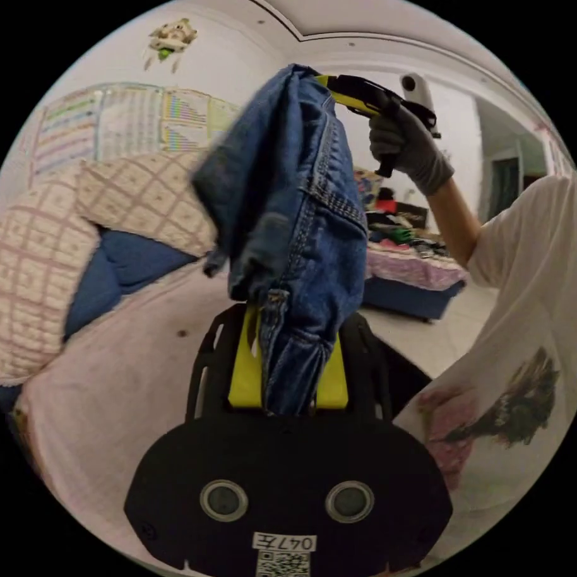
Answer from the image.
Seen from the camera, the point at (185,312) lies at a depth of 761 mm.
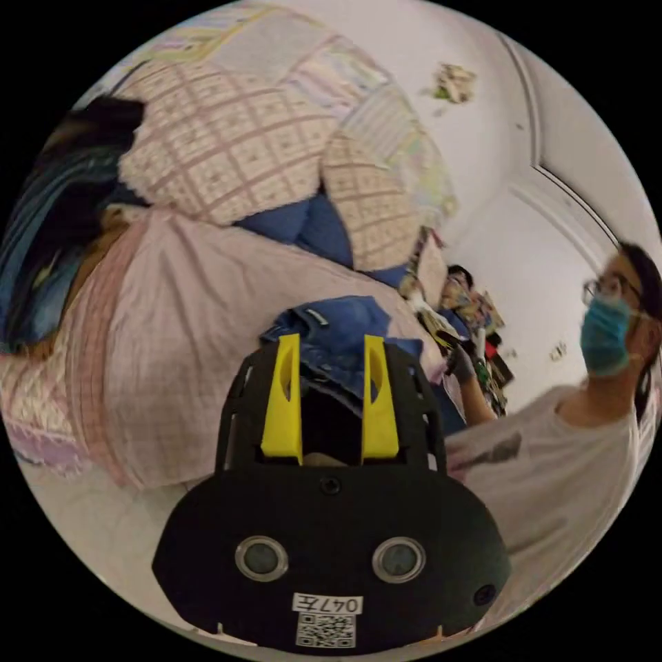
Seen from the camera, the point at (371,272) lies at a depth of 1895 mm.
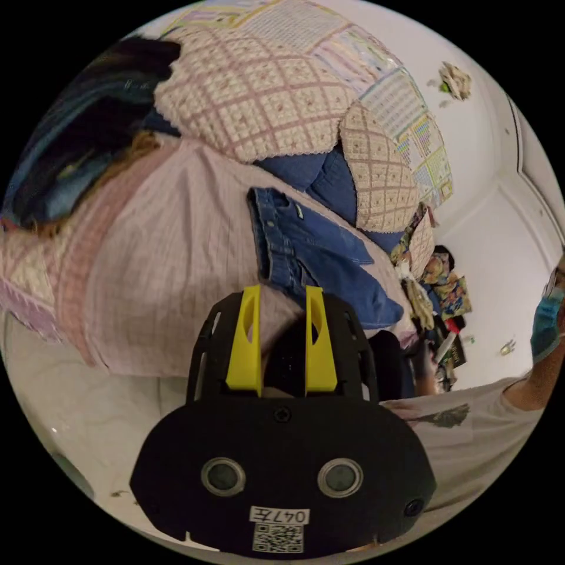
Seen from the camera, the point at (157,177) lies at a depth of 399 mm.
